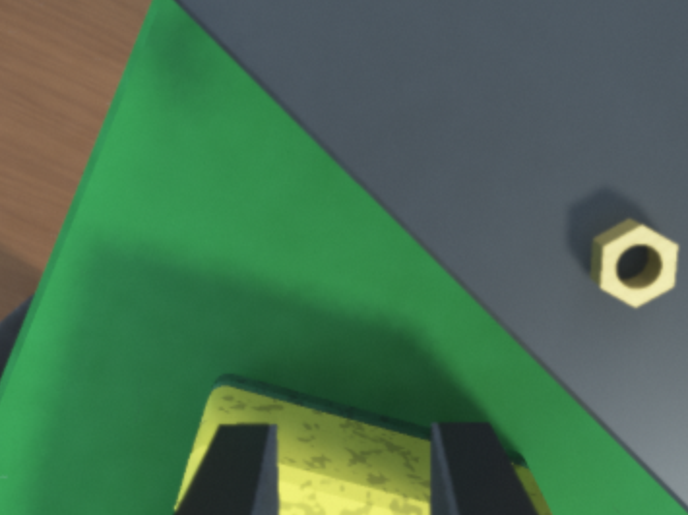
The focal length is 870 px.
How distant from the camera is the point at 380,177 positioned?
0.117m

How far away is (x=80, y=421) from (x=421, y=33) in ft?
0.366

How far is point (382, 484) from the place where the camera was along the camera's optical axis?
0.487 ft

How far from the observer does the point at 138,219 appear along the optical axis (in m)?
0.169

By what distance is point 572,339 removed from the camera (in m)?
0.123

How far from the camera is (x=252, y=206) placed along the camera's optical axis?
169mm

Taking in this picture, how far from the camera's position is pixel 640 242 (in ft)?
0.375

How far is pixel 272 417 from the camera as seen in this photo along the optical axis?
0.161 m

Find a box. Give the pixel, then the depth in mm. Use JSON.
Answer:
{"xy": [601, 97], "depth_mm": 115}

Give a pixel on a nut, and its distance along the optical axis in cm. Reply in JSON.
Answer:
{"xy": [648, 277], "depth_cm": 11.8}

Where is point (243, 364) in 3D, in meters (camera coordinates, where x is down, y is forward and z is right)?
(0.022, 0.176, -0.021)

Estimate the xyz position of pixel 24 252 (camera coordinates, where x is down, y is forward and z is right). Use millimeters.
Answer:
(-5, 981, -363)

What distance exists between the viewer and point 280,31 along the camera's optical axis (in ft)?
0.367
